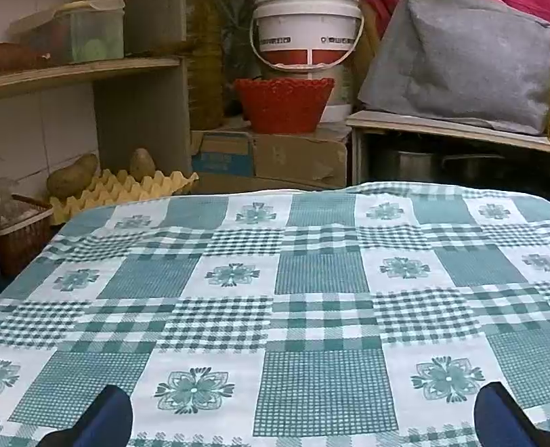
**Kindly provide the distance between the spot at (265,298) and the spot at (74,205).
A. 577 mm
B. 2504 mm
C. 1202 mm**
A

**I want to know how far the spot at (335,90) is from the camera.
A. 651 mm
B. 1096 mm**
B

**I want to know how far the spot at (59,278) is from the camera.
A. 96 mm
B. 384 mm
C. 153 mm
D. 242 mm**
B

**Please determine how far apart the spot at (335,90) and the spot at (548,437) are.
A. 2300 mm
B. 1111 mm
C. 536 mm
D. 259 mm**
B

**Estimate the distance from the camera to the spot at (262,267).
A. 112 mm
B. 391 mm
C. 732 mm
D. 209 mm**
B

**Guess how far the spot at (74,205) is from the lens.
A. 1477 mm
B. 2886 mm
C. 756 mm**
C

**Which one's nearer, the spot at (19,313) or the spot at (548,437)?
A. the spot at (548,437)
B. the spot at (19,313)**
A

